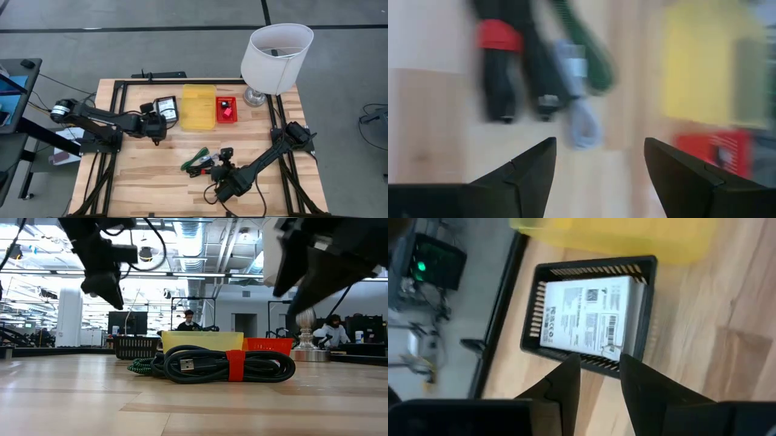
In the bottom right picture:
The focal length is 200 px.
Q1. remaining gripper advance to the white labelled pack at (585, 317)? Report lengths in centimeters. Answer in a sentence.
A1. The fingertips would come level with the white labelled pack at (585, 317) after a forward move of 11.4 cm.

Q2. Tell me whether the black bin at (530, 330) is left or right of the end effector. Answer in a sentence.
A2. From the hand's current position, the black bin at (530, 330) is to the left.

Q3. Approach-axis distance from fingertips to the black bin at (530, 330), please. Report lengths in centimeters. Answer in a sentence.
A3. Ignoring sideways offset, the black bin at (530, 330) is ahead of the fingertips along the approach axis by 14.2 cm.

